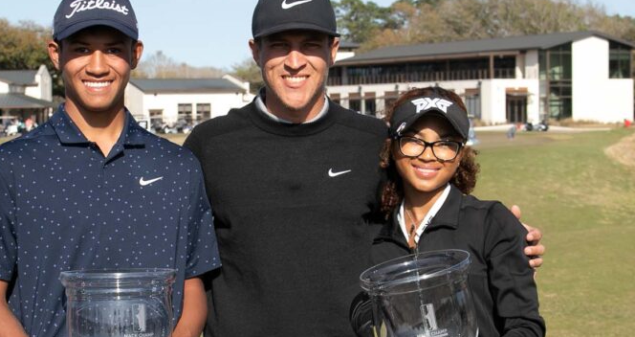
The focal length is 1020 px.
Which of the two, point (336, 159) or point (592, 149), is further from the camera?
point (592, 149)

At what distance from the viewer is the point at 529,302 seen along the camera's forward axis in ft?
11.1

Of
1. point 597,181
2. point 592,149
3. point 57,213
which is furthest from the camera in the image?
point 592,149

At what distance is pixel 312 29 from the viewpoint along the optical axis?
3.88 m

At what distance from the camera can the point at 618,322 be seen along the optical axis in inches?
380

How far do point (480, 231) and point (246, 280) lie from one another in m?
0.93

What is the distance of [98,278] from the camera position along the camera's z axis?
299 centimetres

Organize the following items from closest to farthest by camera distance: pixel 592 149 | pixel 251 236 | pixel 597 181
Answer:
pixel 251 236
pixel 597 181
pixel 592 149

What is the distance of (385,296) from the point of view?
3.19 m

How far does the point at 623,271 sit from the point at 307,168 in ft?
30.6

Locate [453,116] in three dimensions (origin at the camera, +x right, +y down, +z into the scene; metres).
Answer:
(0.47, -0.18, 3.57)

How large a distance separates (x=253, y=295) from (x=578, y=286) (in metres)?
8.37

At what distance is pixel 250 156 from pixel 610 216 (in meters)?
19.3

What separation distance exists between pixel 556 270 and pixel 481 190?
10.9 m

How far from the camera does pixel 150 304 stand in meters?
2.99

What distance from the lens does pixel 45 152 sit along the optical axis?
329 centimetres

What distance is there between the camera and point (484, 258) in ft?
11.3

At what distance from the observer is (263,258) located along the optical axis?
384 centimetres

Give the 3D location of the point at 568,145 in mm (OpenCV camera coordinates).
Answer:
(7625, -712, 31335)

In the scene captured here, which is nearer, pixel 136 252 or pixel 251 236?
pixel 136 252

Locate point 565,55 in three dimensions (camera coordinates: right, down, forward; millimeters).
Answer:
(19135, -8751, 79557)

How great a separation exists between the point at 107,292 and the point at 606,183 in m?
23.4

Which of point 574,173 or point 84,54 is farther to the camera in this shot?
point 574,173
